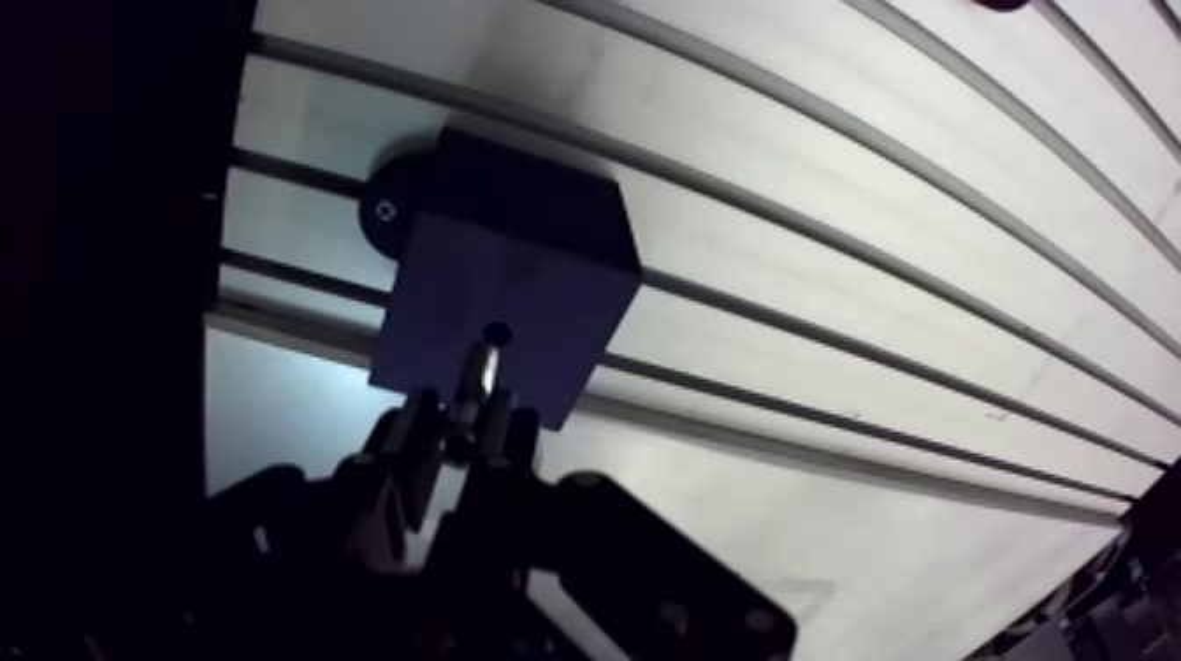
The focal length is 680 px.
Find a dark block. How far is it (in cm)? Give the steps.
Pixel: (519, 261)
Edge pixels: (405, 254), (618, 320)
Size in the image = √((618 − 405)² + (320 − 254)²) = 223 px
Actual size ≈ 7.2 cm
Depth = focal length × actual size / size in the image = 680 × 7.2 / 223 = 22.0 cm
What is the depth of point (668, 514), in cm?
39.5
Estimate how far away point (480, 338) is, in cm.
22.3
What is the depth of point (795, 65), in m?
0.238
